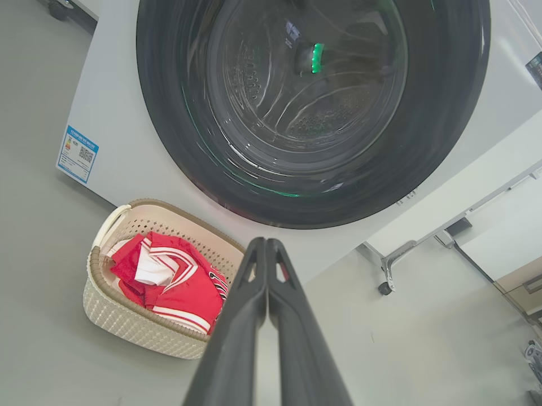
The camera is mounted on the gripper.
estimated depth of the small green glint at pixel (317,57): 44.5 cm
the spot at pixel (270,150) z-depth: 50.8 cm
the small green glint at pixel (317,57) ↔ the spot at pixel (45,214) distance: 52.4 cm
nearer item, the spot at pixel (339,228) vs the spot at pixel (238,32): the spot at pixel (238,32)
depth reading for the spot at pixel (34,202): 45.0 cm
